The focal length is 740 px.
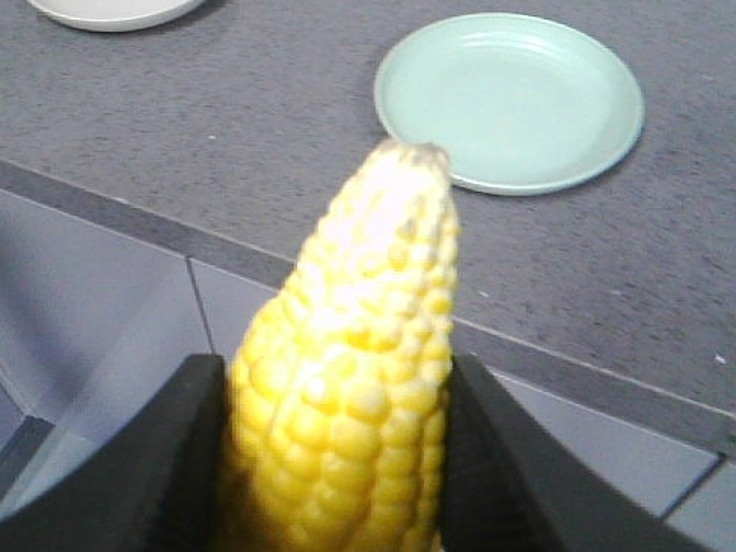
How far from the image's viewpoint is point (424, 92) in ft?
2.013

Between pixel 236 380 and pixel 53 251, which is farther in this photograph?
pixel 53 251

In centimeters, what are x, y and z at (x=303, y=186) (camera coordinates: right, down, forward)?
(-4.9, -6.9, 56.7)

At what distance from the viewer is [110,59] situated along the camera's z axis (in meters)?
0.656

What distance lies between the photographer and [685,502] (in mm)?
564

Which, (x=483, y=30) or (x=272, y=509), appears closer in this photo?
(x=272, y=509)

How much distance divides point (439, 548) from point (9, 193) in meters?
0.610

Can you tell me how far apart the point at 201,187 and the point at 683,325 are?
35.2 cm

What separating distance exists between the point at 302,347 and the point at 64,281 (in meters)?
0.680

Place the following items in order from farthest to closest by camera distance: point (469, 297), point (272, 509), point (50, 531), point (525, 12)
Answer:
point (525, 12)
point (469, 297)
point (272, 509)
point (50, 531)

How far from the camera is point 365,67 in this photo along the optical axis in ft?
2.114

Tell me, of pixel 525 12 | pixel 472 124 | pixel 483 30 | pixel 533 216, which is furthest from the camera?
pixel 525 12

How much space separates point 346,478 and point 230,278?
1.640 feet

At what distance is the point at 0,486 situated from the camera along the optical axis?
114.4cm

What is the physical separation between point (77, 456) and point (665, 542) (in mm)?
1251

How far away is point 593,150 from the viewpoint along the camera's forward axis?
0.568m

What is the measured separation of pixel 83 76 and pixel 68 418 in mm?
621

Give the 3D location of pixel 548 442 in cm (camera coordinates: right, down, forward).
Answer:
(2.2, 2.0, 9.4)

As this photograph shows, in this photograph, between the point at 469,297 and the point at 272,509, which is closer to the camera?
the point at 272,509

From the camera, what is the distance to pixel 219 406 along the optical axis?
4.32 inches

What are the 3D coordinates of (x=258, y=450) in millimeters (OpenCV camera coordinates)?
(-15, 24, 105)

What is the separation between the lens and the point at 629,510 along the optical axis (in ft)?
0.264

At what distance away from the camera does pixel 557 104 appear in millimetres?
607
